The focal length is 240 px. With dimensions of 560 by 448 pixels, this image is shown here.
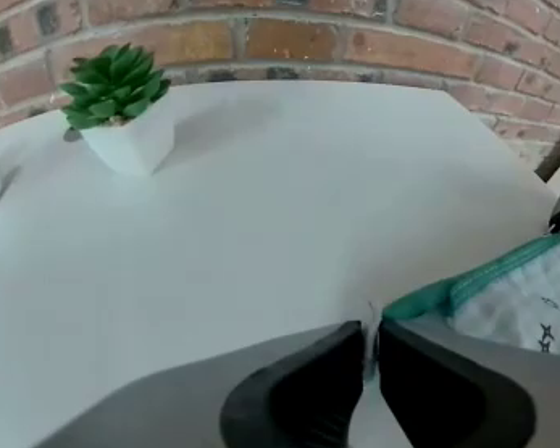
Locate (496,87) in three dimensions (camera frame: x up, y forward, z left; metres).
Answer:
(0.254, 0.283, -0.373)

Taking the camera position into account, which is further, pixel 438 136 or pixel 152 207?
pixel 438 136

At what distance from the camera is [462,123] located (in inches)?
9.13

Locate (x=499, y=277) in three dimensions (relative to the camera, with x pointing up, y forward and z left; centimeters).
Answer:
(-3.2, 9.2, -11.1)

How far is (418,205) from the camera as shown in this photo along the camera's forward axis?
6.05 inches

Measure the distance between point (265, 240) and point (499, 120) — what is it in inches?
21.19

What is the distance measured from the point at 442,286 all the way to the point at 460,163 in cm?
15.1

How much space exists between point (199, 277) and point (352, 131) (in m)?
0.178

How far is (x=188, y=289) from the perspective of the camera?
13.1cm

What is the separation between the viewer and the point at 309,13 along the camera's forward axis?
0.228m

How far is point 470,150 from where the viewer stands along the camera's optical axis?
7.66 inches

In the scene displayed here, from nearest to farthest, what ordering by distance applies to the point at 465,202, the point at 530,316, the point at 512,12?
the point at 530,316 < the point at 465,202 < the point at 512,12

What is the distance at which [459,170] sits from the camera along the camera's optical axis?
0.176 m

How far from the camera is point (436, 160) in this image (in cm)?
18.5

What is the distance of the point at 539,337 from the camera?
6.5cm

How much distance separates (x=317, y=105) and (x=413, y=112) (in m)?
0.121

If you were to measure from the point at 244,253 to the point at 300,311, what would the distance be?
4.5 cm

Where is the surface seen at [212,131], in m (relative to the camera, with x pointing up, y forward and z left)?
(0.081, 0.220, 0.064)

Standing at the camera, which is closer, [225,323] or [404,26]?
[225,323]

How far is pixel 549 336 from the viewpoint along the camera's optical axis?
0.063 meters

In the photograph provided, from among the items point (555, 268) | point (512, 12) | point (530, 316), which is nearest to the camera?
point (530, 316)

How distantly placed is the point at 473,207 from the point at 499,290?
89 millimetres

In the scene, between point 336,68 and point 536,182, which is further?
point 336,68
